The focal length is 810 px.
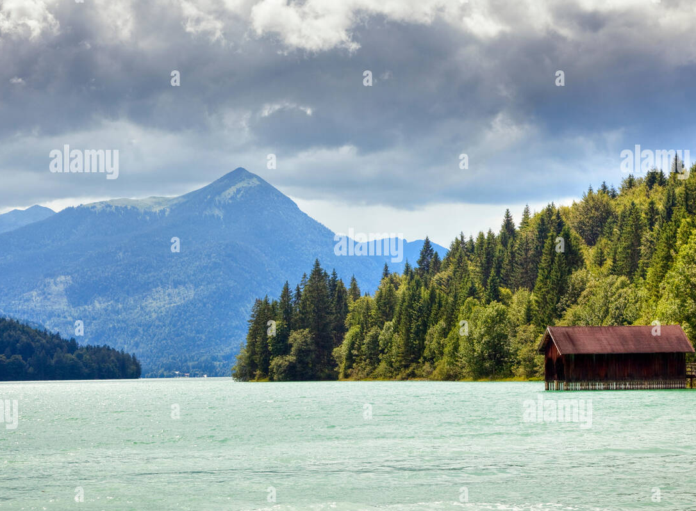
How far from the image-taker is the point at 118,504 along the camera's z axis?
19.6m

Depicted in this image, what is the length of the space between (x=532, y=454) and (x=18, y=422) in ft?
123

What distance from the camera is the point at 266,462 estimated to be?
91.6 feet

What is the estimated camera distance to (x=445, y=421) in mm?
44415

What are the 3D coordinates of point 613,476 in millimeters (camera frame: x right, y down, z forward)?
(7461, 6220, 22468)

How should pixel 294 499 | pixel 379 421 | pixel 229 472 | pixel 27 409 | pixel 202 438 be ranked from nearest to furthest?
pixel 294 499 → pixel 229 472 → pixel 202 438 → pixel 379 421 → pixel 27 409

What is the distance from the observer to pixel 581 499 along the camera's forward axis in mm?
18917

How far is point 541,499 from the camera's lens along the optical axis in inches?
748

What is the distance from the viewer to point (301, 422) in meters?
47.3

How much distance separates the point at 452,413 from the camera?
50992 millimetres

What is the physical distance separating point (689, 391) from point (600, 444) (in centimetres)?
4714

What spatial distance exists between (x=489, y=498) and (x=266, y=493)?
5.75 meters

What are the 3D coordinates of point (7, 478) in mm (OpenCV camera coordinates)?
(-10430, 6827, 24972)

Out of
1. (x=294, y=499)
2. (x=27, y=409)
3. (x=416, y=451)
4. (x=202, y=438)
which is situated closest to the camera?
(x=294, y=499)

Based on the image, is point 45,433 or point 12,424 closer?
point 45,433

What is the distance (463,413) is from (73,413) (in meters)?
29.9

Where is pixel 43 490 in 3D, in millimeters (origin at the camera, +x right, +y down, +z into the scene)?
(-8258, 6389, 22066)

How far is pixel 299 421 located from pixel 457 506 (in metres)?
30.8

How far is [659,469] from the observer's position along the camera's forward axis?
23.9 m

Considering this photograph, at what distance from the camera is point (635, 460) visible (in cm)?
2614

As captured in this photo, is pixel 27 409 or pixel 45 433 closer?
pixel 45 433

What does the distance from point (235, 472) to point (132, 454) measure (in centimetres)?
754
